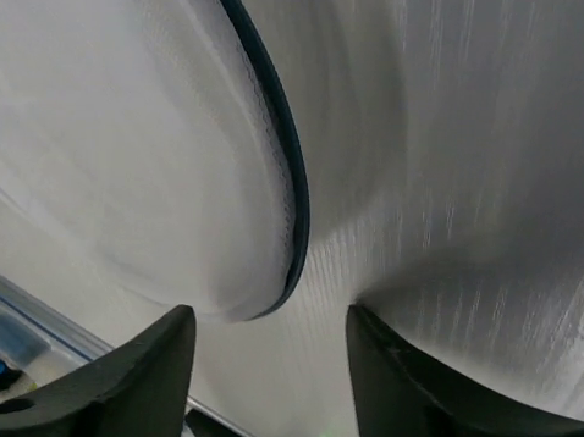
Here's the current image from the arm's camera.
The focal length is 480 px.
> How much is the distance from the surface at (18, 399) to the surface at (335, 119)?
8.0 centimeters
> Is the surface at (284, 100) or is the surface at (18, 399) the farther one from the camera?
The more distant is the surface at (284, 100).
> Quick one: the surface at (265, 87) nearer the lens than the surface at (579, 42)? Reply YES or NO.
NO
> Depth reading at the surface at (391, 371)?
It's roughly 9.4 centimeters from the lens.
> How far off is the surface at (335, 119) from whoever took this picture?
10.4 centimeters from the camera.
